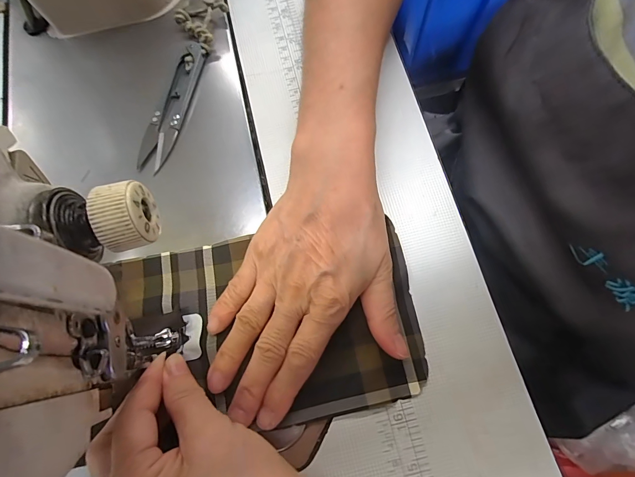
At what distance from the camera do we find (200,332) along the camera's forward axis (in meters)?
0.207

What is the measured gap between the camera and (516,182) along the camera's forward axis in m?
0.245

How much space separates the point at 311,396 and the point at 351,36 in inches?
8.43

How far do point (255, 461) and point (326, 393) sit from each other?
2.33 inches

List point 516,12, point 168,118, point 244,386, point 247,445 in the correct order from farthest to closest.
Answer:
1. point 168,118
2. point 516,12
3. point 244,386
4. point 247,445

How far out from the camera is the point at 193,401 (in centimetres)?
17.2

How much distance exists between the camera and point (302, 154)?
0.200 metres

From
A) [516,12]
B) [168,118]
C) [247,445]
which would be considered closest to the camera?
[247,445]

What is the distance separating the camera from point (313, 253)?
0.628 ft

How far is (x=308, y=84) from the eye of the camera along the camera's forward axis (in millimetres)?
211

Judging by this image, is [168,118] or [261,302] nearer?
[261,302]

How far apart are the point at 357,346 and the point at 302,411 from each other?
0.156 feet

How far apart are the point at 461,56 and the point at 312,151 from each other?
458 mm

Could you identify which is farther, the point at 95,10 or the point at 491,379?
the point at 95,10

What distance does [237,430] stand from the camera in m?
0.162

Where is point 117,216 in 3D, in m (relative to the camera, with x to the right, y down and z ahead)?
(-0.054, -0.006, 0.093)

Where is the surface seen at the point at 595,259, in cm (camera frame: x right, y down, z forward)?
(15.1, 1.2, 18.7)

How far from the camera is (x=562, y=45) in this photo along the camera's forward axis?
171mm

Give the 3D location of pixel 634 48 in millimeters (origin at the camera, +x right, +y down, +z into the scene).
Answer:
(154, -93, 167)

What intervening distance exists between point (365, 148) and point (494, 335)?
132 millimetres

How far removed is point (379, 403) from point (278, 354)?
0.210 ft

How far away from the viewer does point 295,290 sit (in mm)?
193
